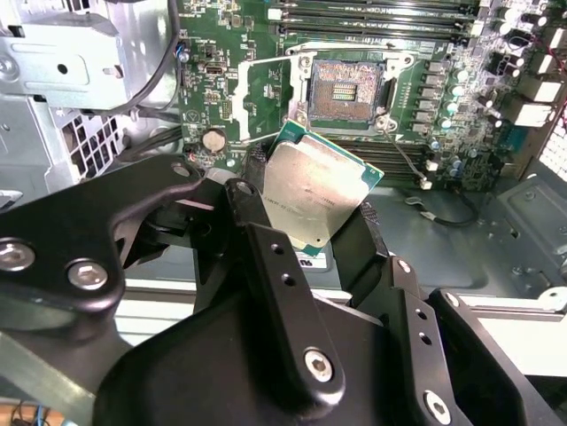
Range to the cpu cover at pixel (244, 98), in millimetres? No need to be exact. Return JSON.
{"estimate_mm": 304}
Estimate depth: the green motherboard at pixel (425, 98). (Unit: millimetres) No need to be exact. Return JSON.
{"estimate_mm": 297}
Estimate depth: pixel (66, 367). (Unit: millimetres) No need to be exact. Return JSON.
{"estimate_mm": 59}
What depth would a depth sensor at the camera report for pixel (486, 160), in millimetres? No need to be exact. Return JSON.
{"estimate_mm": 331}
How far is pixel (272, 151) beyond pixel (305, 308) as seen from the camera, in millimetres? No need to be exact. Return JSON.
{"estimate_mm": 66}
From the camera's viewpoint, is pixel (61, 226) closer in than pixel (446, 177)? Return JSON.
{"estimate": true}
